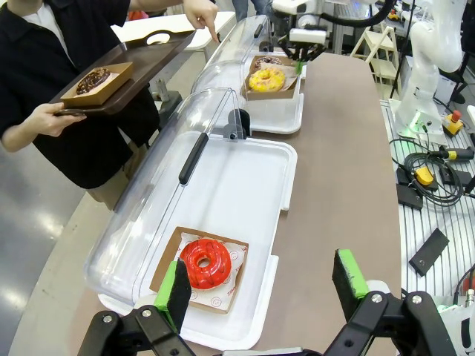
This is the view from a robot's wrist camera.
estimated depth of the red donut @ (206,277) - 0.422 meters
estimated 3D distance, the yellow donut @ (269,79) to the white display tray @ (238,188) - 0.299 meters
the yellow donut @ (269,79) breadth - 0.090 meters
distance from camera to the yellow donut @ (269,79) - 0.654 meters
